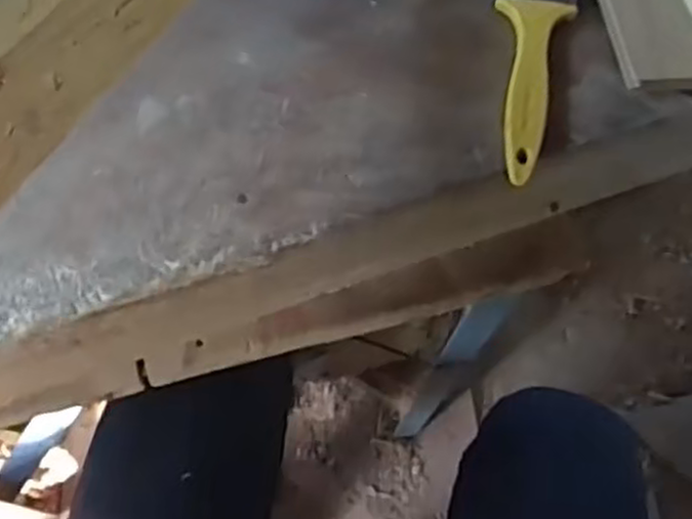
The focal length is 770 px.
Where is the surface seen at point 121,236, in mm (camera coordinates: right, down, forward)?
(-118, -12, 393)

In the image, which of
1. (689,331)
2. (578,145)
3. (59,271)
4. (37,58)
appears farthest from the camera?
(689,331)

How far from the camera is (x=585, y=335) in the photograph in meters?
1.176

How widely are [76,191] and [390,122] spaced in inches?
6.87

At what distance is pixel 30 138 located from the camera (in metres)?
0.286

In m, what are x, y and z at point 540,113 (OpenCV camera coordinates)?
(0.103, -0.078, 0.418)

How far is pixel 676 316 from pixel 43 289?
1034 mm

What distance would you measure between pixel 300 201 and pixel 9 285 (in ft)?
0.515

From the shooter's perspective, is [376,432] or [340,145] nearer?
[340,145]

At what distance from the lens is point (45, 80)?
29.4cm

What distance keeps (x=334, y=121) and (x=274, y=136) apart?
0.035 meters

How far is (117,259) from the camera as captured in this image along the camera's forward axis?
0.388 meters

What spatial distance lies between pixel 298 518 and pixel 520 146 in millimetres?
771

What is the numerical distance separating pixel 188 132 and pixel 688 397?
0.929 metres

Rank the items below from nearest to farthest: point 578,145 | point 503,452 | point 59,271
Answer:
point 59,271, point 578,145, point 503,452

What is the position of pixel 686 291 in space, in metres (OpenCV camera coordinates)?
(0.513, 0.047, 1.225)

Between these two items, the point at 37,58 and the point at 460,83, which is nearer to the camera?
the point at 37,58

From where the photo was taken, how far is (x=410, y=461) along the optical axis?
106.6cm

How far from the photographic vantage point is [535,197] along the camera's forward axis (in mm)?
477

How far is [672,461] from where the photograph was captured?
41.65 inches

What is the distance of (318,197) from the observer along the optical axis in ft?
1.331

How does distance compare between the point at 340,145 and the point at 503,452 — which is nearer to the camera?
the point at 340,145

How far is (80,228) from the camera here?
392 mm
